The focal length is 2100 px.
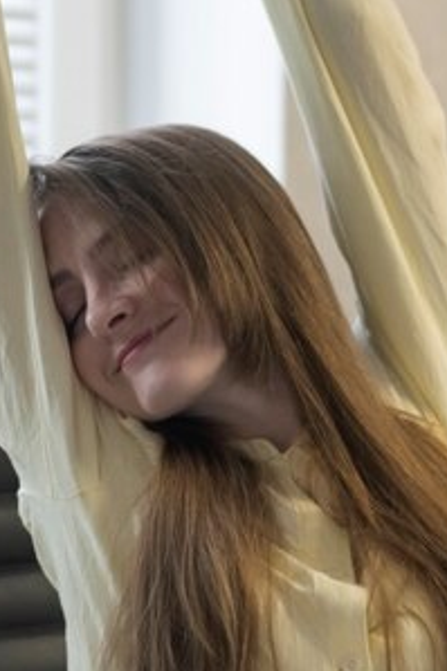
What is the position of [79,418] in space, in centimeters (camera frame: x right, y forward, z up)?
(-9, 139, -5)

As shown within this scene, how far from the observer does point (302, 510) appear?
1.38 meters

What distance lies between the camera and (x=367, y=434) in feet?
4.58

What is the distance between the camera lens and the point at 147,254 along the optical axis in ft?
4.46

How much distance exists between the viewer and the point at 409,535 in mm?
1389

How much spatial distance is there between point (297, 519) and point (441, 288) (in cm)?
24

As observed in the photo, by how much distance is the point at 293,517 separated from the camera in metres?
1.38

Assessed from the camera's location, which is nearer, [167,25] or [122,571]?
[122,571]

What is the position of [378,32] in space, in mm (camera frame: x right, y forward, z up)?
(111, 1490, 216)

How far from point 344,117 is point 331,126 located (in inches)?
0.5

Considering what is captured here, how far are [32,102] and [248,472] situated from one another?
3.55 feet

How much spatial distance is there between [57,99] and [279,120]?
1.18 feet

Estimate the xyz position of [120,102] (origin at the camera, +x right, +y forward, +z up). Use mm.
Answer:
(-120, 2430, 272)

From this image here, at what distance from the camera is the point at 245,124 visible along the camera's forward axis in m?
2.20

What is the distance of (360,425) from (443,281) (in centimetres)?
18

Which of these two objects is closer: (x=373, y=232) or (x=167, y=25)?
(x=373, y=232)

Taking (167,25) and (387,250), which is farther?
(167,25)

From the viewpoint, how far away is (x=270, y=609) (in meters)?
1.33

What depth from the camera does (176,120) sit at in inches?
91.1

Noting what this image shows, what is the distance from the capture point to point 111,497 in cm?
139

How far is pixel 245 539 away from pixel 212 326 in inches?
5.5
